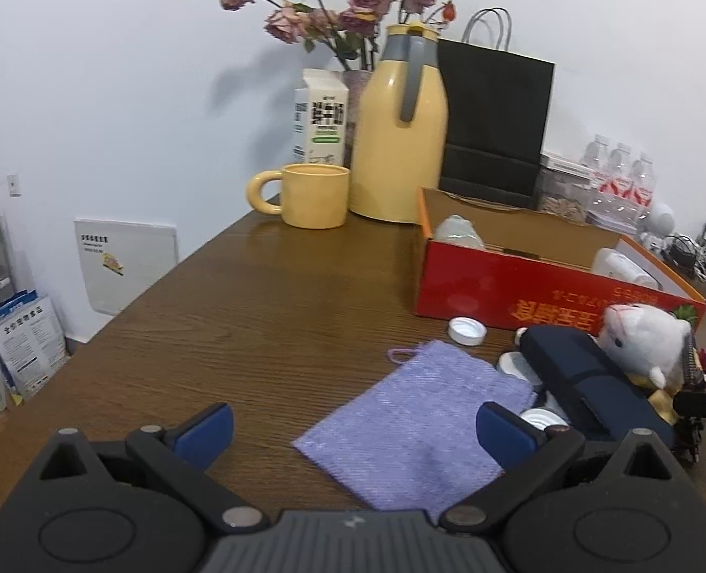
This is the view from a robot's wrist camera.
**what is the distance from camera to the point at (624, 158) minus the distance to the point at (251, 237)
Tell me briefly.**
The point at (624, 158) sits 0.174 metres further back.

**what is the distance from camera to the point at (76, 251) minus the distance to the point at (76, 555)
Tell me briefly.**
The point at (76, 251) sits 1.000 metres further back.

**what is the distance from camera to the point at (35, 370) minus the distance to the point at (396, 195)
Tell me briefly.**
The point at (35, 370) sits 0.470 metres further back.

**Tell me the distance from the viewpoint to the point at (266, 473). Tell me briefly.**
The point at (266, 473) sits about 0.176 metres away.

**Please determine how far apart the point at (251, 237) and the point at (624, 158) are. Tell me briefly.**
Looks like 0.777 metres.

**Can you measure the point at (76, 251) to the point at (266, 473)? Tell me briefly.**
Estimated: 1.251 metres.

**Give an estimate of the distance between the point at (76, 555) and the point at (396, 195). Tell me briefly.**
Straight line: 0.557 metres.

